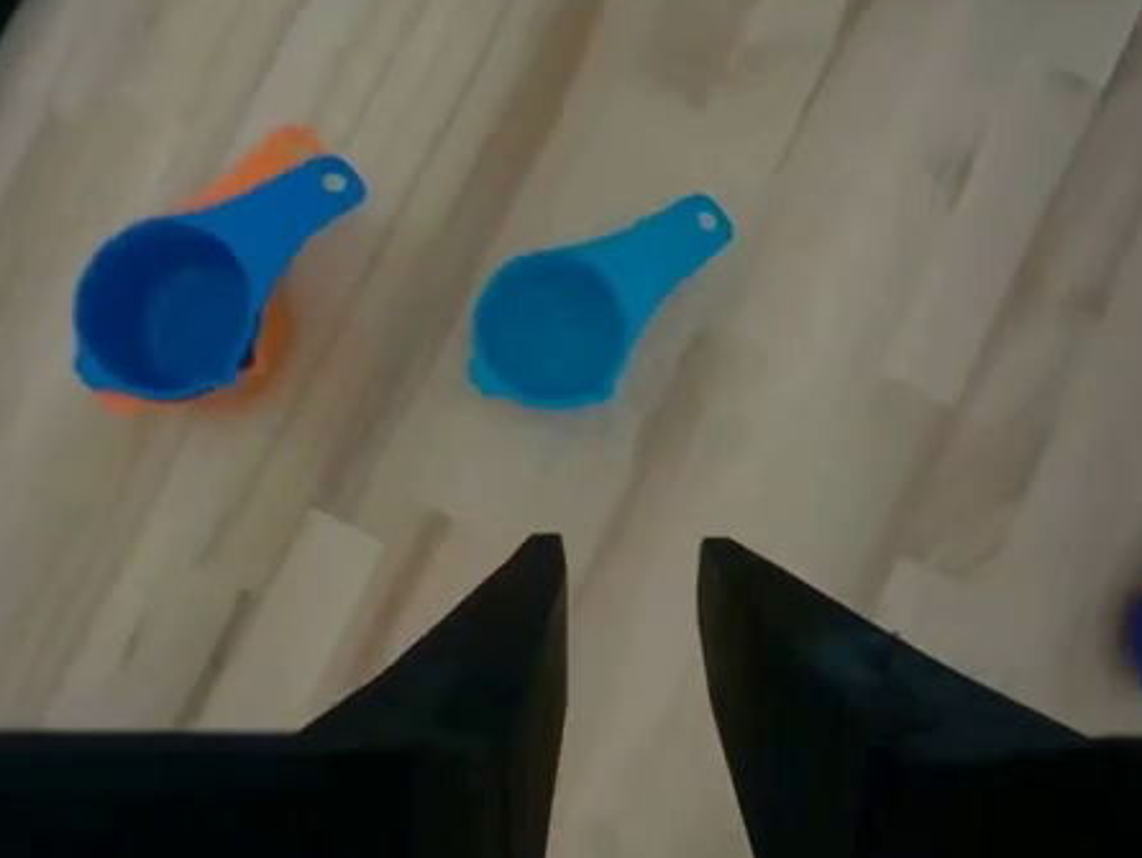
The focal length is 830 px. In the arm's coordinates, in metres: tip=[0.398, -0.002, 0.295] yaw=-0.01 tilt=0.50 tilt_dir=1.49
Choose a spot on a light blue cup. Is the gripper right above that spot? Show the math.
Light blue cup: at (551, 329)
Where the gripper would land: (567, 566)
Gap right in the image ≈ -0.008 m
Gap up in the image ≈ 0.109 m
Image right, in the arm's axes = (cos(yaw), sin(yaw)) = (cos(-0.01), sin(-0.01)) = (1.000, -0.010)
Image up, in the arm's axes = (-sin(yaw), cos(yaw)) = (0.010, 1.000)
Move = gap right × image right + gap up × image up = -0.008 × (1.000, -0.010) + 0.109 × (0.010, 1.000) = (-0.007, 0.109) m
Target = tip + move = (0.398, -0.002) + (-0.007, 0.109) = (0.391, 0.107) m
Length of the move = √((-0.007)² + 0.109²) = 0.109 m
Lined up (within 0.02 m)? 0.109 ≥ 0.02, so no
